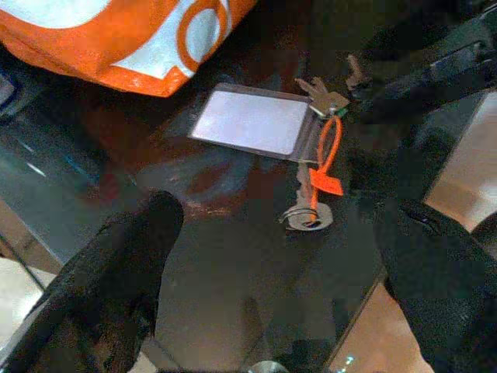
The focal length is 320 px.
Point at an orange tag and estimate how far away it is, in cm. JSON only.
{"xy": [328, 184], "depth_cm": 20.9}
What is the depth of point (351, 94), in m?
0.247
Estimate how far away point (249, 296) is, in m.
0.196
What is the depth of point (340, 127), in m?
0.218
